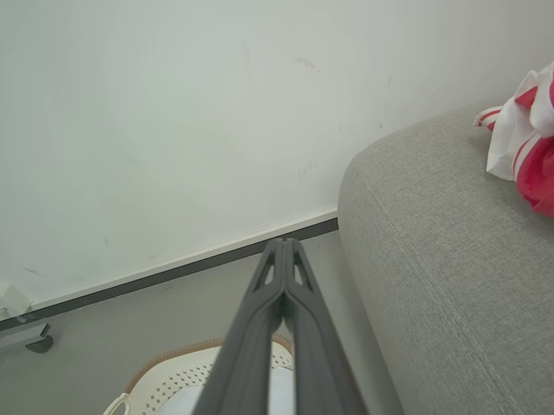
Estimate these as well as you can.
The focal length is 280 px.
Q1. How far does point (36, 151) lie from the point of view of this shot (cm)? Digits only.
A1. 63.7

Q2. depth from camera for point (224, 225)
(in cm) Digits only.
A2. 77.5

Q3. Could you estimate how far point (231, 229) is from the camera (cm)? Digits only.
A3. 78.6

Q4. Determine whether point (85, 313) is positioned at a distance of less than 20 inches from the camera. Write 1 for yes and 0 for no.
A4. 0

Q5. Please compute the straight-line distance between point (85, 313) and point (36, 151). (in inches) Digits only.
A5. 20.7

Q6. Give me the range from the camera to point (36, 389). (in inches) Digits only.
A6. 27.1

